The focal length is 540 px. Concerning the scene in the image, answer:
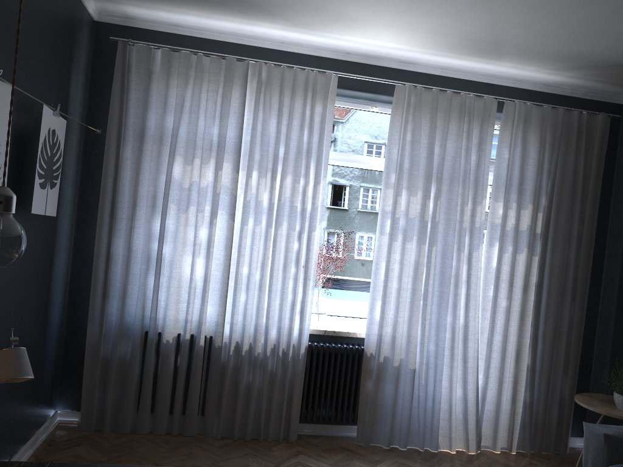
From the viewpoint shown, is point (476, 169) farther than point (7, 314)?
Yes

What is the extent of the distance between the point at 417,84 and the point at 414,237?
4.05 feet

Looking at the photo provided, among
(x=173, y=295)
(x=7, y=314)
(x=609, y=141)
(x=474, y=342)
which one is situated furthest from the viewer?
(x=609, y=141)

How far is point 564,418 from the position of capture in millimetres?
4362

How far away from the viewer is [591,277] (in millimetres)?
4593

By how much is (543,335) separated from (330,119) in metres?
2.43

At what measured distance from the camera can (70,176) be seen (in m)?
3.73

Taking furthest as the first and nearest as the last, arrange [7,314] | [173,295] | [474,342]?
[474,342]
[173,295]
[7,314]

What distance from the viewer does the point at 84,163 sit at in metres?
3.94

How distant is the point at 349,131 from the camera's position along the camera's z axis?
175 inches

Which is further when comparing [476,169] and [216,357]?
[476,169]

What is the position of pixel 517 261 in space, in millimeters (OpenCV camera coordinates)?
(1624, 155, 4253)

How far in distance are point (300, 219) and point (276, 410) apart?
1432 mm

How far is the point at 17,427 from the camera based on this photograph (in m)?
3.21

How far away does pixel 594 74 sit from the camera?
13.4 feet

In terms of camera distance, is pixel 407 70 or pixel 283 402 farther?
pixel 407 70

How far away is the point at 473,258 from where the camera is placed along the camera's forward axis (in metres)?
4.17

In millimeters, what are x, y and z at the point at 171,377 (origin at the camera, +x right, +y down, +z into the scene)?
(-1018, 990, 3931)

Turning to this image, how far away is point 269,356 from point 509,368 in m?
1.91

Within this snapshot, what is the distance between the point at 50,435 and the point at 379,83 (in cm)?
352

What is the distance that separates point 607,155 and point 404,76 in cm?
189

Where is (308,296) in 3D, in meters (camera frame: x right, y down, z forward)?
(-0.02, 0.40, 4.02)

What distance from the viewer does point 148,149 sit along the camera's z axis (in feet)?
12.7
